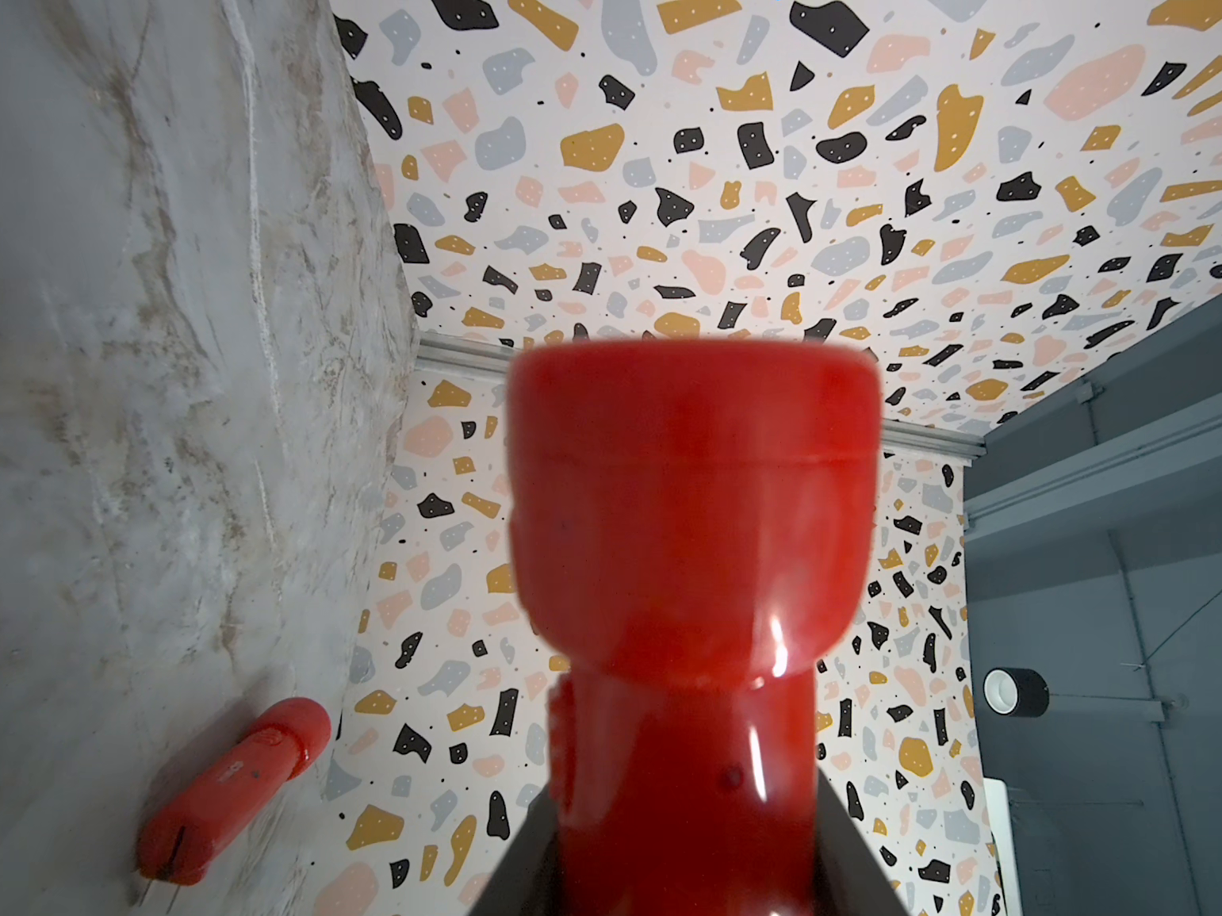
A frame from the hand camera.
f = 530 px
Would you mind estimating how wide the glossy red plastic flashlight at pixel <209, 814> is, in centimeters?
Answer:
around 3 cm
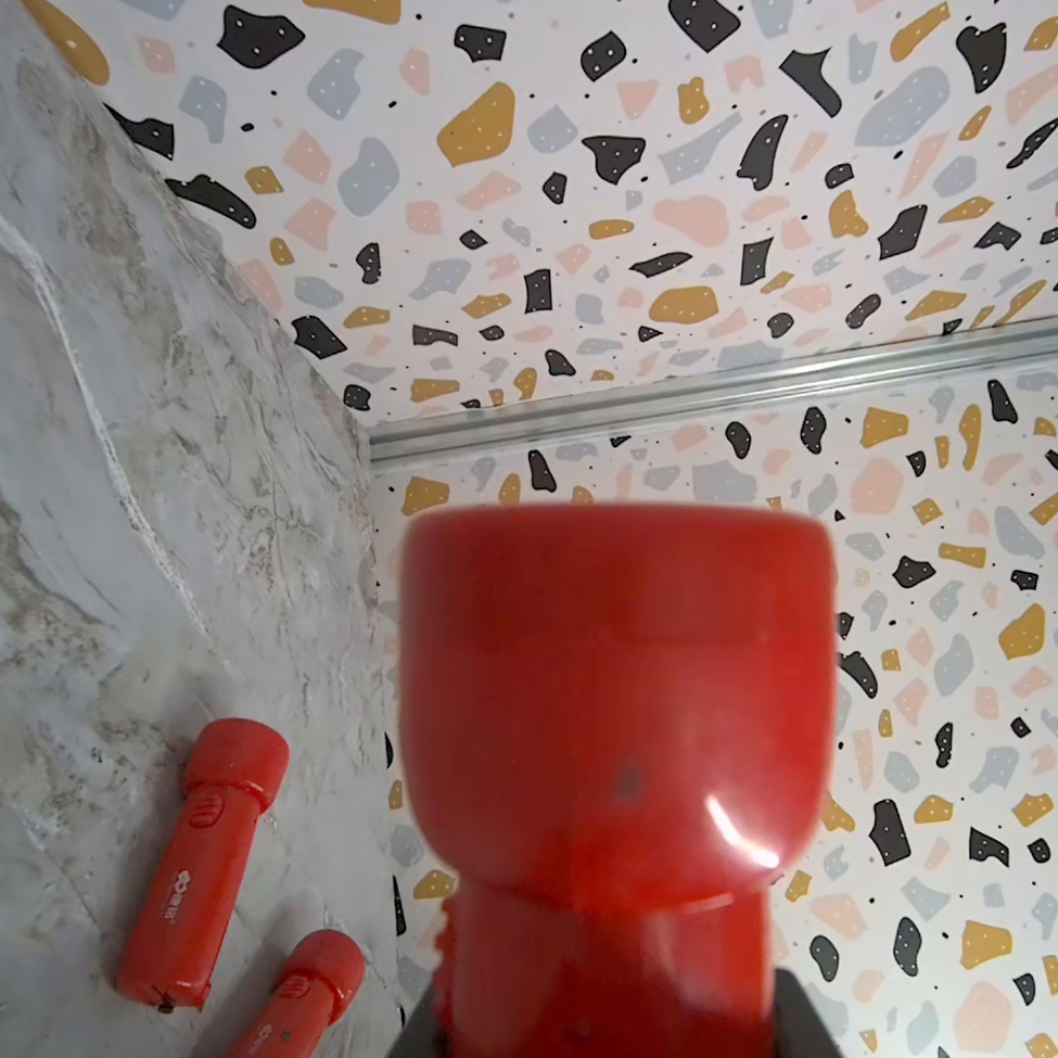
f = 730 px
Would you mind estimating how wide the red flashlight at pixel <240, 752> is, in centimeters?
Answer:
around 4 cm
